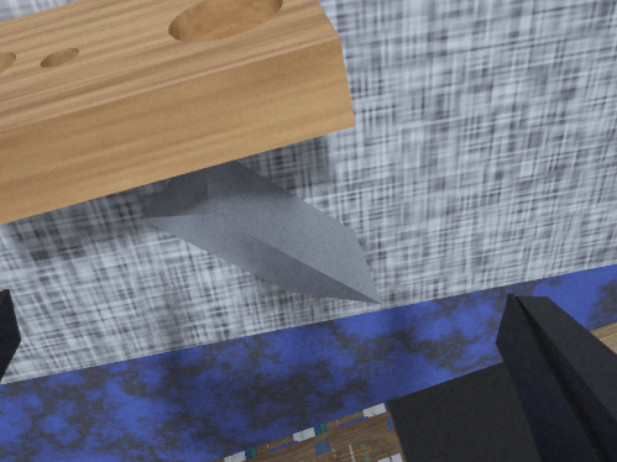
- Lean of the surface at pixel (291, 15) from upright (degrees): 0°
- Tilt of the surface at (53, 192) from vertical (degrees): 90°
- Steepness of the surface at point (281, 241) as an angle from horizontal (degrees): 90°
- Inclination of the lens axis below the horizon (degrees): 48°
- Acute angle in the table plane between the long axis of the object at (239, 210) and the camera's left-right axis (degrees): 41°
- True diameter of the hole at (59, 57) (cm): 1.0 cm
